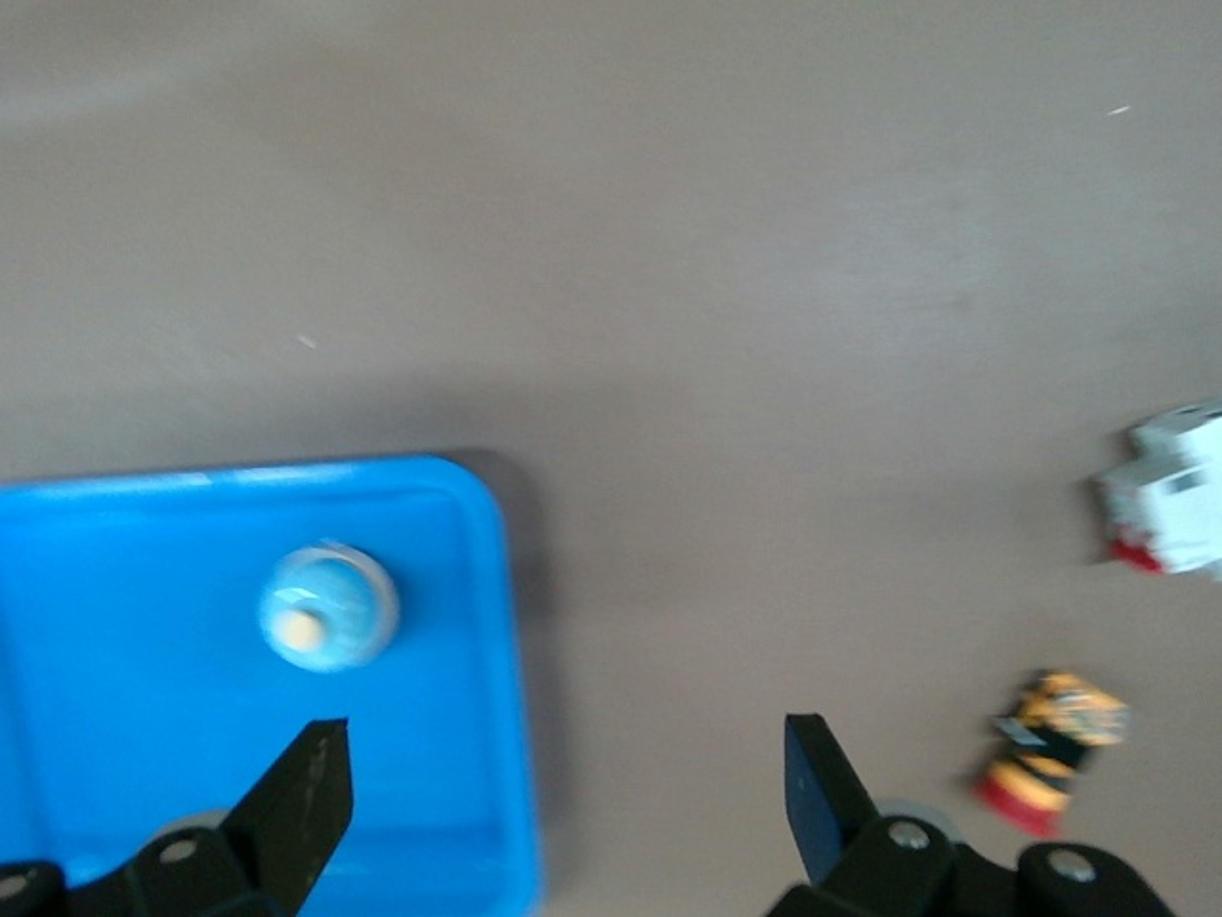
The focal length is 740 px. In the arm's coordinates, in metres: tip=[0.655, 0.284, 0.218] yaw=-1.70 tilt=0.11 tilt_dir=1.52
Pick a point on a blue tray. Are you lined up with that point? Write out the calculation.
Blue tray: at (115, 574)
Going straight down, the gripper lands at: (637, 523)
Gap right in the picture ≈ -0.291 m
Gap up in the picture ≈ -0.030 m
Picture right, in the arm's axes = (cos(yaw), sin(yaw)) = (cos(-1.70), sin(-1.70)) = (-0.129, -0.992)
Picture up, in the arm's axes = (-sin(yaw), cos(yaw)) = (0.992, -0.129)
Move = gap right · picture right + gap up · picture up = -0.291 · (-0.129, -0.992) + (-0.030) · (0.992, -0.129) = (0.008, 0.293) m
Target = tip + move = (0.655, 0.284) + (0.008, 0.293) = (0.663, 0.577) m
Length of the move = √(0.008² + 0.293²) = 0.293 m
Lined up (within 0.02 m)? 0.293 ≥ 0.02, so no
